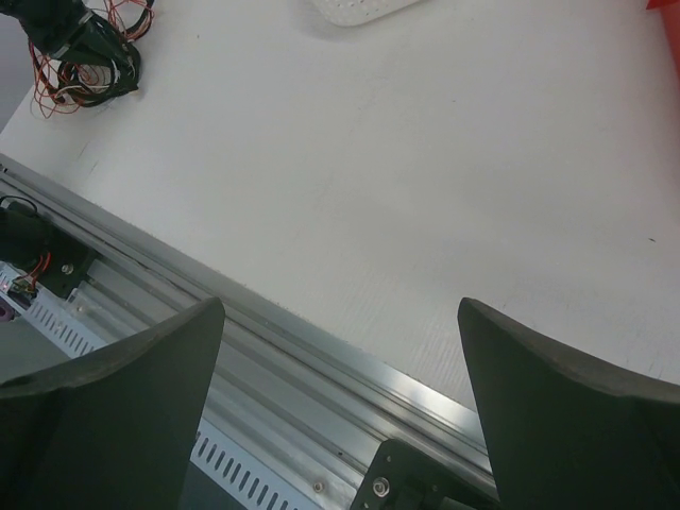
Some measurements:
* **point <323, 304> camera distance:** 0.395 m
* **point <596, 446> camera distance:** 0.069 m
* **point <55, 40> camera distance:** 0.507 m
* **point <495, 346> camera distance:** 0.113 m
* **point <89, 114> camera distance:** 0.606 m
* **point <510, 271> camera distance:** 0.347 m
